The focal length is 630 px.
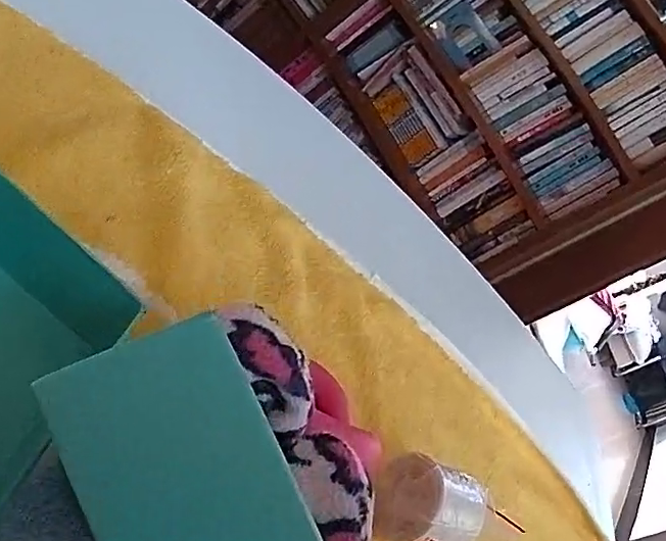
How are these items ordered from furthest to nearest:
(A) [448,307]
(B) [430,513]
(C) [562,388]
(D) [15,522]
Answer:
1. (C) [562,388]
2. (A) [448,307]
3. (B) [430,513]
4. (D) [15,522]

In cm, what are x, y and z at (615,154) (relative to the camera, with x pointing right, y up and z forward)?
(65.9, 30.0, 134.6)

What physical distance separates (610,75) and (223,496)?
1.509 meters

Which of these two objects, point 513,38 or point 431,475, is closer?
point 431,475

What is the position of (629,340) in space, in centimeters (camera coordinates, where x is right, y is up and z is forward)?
(200.7, -34.7, 387.3)

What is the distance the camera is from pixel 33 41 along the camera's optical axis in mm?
249

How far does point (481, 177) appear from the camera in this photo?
1512 mm

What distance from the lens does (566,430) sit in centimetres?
51.6

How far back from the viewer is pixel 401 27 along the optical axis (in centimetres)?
157.2

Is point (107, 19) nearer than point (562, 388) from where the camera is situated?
Yes

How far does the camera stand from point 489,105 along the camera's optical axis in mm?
1489

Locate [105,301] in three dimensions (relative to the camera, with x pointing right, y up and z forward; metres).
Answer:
(-0.065, -0.008, 0.173)

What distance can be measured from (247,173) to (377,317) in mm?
101

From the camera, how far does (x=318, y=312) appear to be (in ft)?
0.961

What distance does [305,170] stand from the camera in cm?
37.3

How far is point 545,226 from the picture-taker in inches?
56.39

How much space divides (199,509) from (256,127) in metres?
0.297

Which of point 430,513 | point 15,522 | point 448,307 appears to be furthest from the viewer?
point 448,307

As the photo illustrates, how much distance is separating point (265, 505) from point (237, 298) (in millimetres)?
165

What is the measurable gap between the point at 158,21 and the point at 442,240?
27.1 cm

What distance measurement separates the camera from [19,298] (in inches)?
6.68

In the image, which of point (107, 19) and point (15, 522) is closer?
point (15, 522)

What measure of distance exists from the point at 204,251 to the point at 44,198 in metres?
0.072
